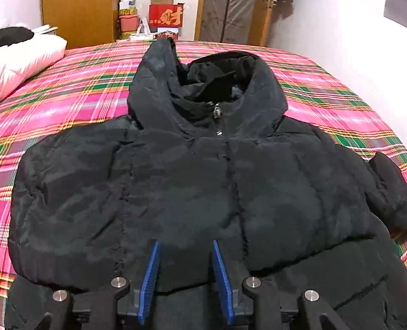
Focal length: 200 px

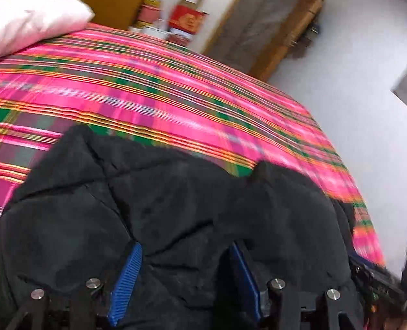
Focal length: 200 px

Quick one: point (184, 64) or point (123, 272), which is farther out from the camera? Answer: point (184, 64)
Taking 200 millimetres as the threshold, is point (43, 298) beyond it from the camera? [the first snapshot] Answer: no
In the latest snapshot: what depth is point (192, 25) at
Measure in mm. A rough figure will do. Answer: about 1939 millimetres
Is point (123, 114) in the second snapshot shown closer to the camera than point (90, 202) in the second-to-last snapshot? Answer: no
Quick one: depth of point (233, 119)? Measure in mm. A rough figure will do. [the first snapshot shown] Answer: about 265 millimetres
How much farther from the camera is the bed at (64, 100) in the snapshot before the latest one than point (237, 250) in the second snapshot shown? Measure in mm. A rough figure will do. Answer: 248 millimetres
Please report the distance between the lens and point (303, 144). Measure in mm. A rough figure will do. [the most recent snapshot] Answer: about 696 millimetres
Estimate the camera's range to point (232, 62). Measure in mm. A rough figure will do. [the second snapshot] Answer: about 2726 millimetres
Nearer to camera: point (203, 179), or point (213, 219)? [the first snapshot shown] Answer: point (213, 219)
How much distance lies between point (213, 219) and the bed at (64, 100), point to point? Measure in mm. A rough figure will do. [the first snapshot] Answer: about 421 millimetres
